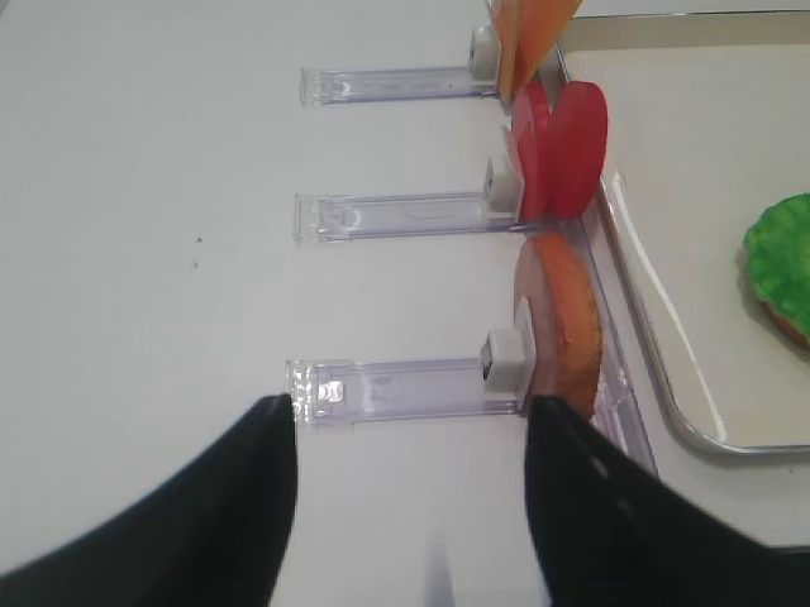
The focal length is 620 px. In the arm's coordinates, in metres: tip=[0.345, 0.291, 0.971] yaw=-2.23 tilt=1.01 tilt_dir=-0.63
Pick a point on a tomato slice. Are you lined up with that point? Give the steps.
Tomato slice: pixel (577, 125)
Going straight down, the gripper lands at: (427, 597)
Error right in the picture ~ 0.095 m
Error up in the picture ~ 0.230 m
Picture right, in the arm's axes = (cos(yaw), sin(yaw)) = (cos(-2.23), sin(-2.23)) = (-0.612, -0.790)
Picture up, in the arm's axes = (-sin(yaw), cos(yaw)) = (0.790, -0.612)
Move = error right * picture right + error up * picture up = 0.095 * (-0.612, -0.790) + 0.230 * (0.790, -0.612) = (0.124, -0.216) m
Goal = tip + move = (0.345, 0.291) + (0.124, -0.216) = (0.469, 0.075) m
Distance to move = sqrt(0.124**2 + (-0.216)**2) = 0.249 m
Lined up (within 0.02 m)? 0.249 >= 0.02, so no
